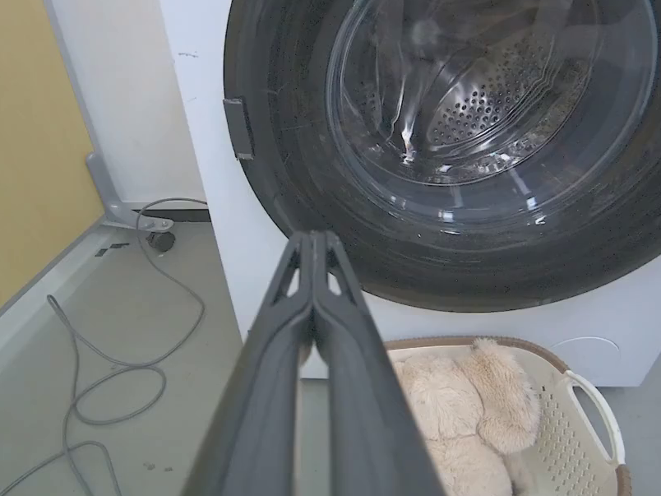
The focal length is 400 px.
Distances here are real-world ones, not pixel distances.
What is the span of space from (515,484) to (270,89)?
1.788 ft

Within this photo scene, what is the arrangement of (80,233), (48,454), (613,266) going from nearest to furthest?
1. (613,266)
2. (48,454)
3. (80,233)

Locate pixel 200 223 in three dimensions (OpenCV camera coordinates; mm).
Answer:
(-380, -72, 1163)

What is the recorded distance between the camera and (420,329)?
57.2cm

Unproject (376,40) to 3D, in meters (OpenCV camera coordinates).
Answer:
(0.046, -0.209, 0.391)

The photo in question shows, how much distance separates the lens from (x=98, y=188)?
3.437 feet

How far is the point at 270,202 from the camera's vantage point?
44.2 cm

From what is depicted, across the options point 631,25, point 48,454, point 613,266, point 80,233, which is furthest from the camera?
point 80,233

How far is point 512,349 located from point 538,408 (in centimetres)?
9.7

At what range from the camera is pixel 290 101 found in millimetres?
389

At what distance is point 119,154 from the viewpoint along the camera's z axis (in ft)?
3.480

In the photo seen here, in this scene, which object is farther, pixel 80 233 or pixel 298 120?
pixel 80 233

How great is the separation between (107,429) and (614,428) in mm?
713

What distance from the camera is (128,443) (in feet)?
2.112

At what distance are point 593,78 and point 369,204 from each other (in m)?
0.267

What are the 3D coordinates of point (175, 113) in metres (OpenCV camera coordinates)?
(-0.391, -0.337, 0.981)

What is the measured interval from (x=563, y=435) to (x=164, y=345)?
68.3 cm

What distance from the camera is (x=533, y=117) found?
17.13 inches

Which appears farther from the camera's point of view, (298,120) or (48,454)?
(48,454)

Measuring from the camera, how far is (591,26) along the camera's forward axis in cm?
36.4

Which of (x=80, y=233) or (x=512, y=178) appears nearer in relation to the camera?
(x=512, y=178)

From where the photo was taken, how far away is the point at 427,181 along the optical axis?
1.592 ft

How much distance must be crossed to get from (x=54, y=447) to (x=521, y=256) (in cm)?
75.0
